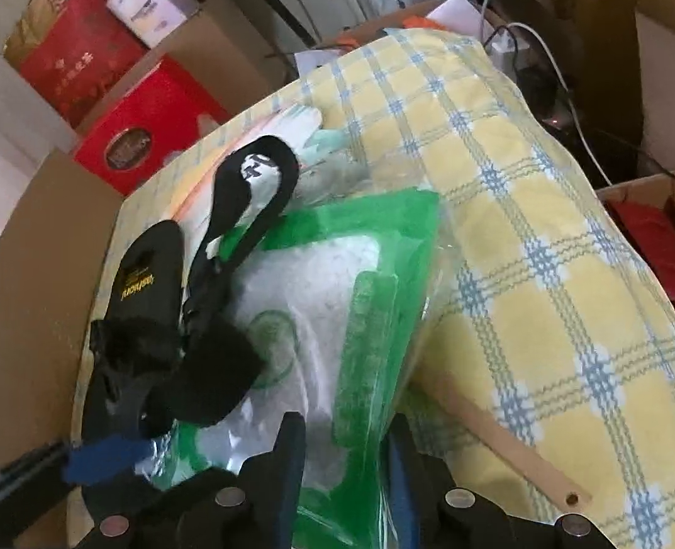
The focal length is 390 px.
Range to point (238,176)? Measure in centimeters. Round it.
19cm
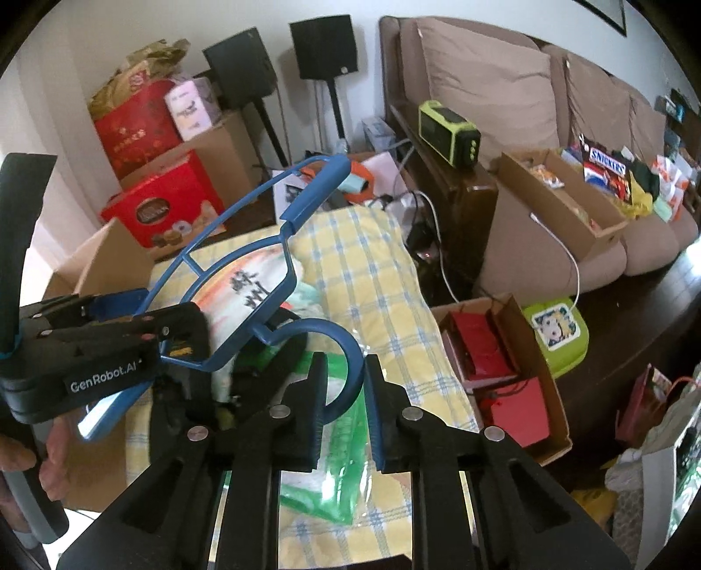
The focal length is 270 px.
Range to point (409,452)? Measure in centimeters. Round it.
6cm
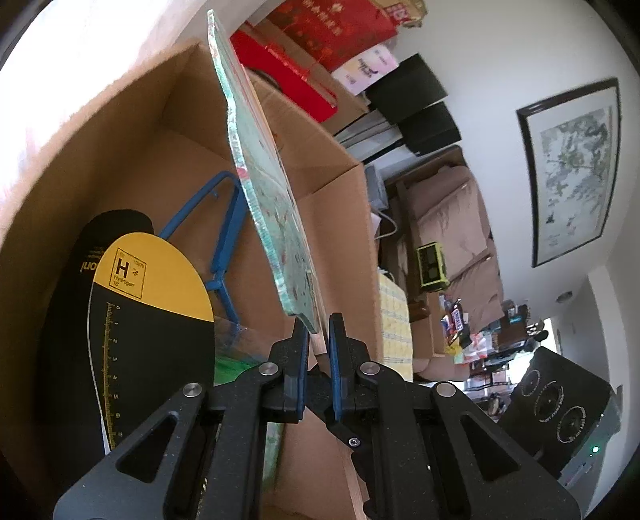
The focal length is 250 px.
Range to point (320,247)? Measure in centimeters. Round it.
26cm
